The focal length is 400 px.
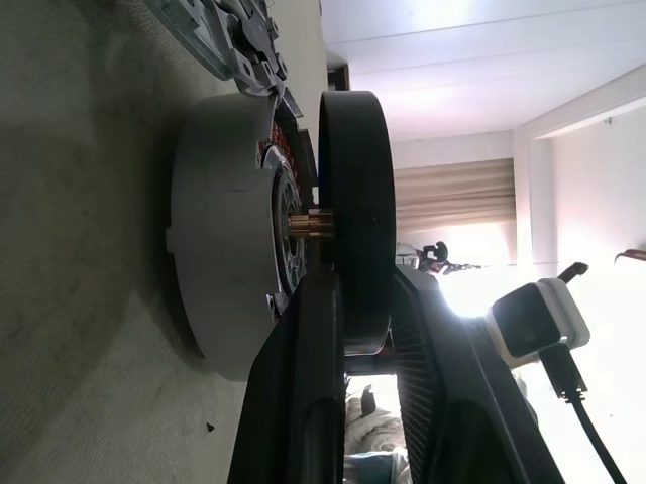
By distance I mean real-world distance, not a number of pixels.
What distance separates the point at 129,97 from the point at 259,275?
54 millimetres

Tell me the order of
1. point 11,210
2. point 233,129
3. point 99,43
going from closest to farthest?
point 11,210, point 99,43, point 233,129

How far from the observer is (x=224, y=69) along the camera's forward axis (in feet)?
0.323

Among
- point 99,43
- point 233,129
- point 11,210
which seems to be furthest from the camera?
point 233,129

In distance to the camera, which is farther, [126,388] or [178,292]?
[178,292]

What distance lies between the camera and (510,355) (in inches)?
10.19

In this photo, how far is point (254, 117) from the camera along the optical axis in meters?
0.114

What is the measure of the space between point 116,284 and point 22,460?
3.5cm

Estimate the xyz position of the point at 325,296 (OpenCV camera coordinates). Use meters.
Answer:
(0.000, 0.010, 0.078)

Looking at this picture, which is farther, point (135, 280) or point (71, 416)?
point (135, 280)

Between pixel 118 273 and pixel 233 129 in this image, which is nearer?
pixel 118 273

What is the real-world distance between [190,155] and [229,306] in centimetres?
4.1

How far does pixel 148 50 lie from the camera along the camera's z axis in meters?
0.103

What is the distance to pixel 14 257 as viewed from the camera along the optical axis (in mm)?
62

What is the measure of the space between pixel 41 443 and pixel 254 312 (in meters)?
0.051

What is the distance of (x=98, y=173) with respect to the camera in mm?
81

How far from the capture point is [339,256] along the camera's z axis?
0.314 ft

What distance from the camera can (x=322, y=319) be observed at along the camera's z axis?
2.82 inches

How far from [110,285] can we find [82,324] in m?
0.011

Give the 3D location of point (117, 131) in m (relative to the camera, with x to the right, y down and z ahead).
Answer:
(-0.047, -0.026, 0.088)

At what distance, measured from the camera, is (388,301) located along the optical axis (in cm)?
9.8

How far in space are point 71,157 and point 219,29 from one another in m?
0.045

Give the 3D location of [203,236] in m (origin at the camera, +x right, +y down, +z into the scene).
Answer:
(-0.030, -0.002, 0.098)
